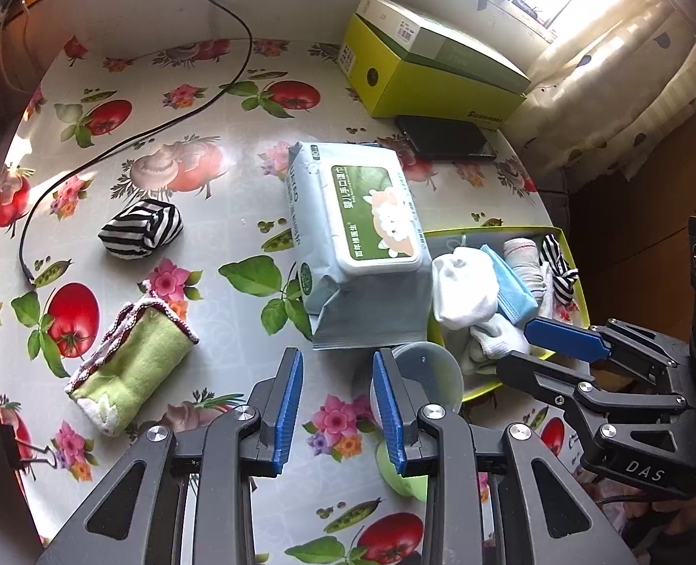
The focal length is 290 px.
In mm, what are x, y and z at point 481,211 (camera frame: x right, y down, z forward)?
(173, -91, 339)

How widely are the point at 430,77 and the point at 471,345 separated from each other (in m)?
0.307

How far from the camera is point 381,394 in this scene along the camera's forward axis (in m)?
0.101

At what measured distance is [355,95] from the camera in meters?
0.343

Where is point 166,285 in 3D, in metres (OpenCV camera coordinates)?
(-0.148, 0.002, 0.206)

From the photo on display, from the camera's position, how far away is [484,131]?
0.416 meters

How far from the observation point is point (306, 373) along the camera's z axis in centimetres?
22.1

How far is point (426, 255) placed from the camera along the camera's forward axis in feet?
0.693

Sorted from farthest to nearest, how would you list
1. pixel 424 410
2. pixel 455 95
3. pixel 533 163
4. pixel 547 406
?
1. pixel 533 163
2. pixel 455 95
3. pixel 547 406
4. pixel 424 410

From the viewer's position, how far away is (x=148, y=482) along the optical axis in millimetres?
45

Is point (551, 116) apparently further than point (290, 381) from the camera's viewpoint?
Yes

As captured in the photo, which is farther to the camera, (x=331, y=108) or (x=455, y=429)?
(x=331, y=108)

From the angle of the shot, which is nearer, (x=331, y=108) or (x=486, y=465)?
(x=486, y=465)

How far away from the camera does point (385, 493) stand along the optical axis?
0.206 m

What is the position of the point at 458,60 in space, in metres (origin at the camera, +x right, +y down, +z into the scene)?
(0.136, -0.266, 0.257)

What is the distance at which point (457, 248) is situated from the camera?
26.4 centimetres

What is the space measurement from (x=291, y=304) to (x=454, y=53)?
335 millimetres

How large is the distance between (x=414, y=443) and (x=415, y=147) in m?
0.339

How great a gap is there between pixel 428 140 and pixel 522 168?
211mm

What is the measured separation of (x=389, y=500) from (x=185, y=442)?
8.70 inches

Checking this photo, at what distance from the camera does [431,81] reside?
0.943ft

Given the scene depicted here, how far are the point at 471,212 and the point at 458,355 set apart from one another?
185 millimetres

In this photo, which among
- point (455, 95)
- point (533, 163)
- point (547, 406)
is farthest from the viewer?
point (533, 163)
